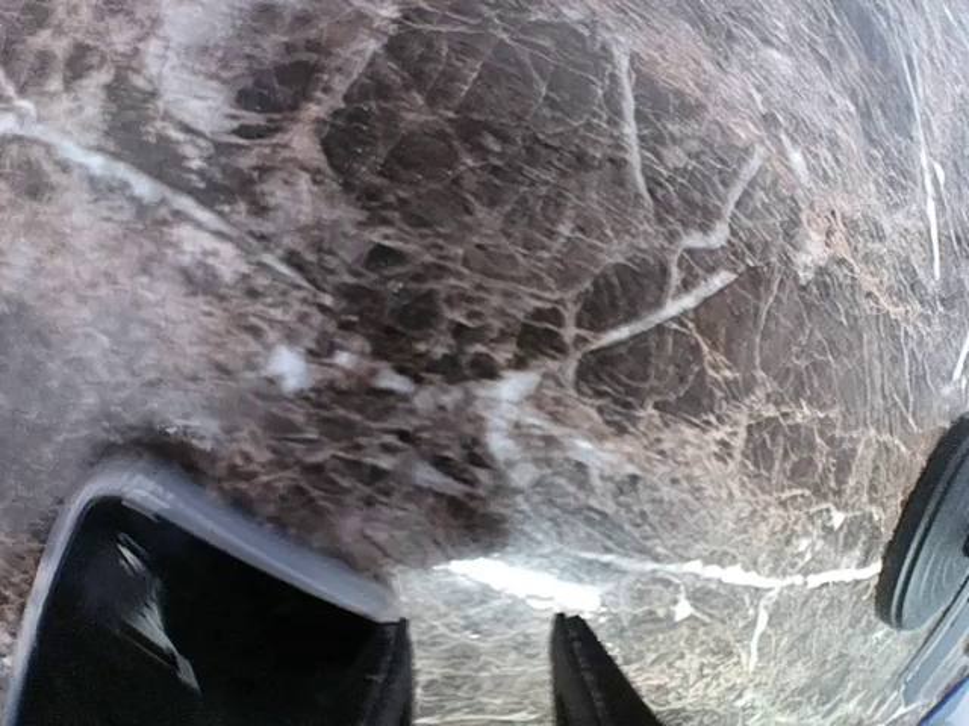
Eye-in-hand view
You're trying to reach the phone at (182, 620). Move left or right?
left

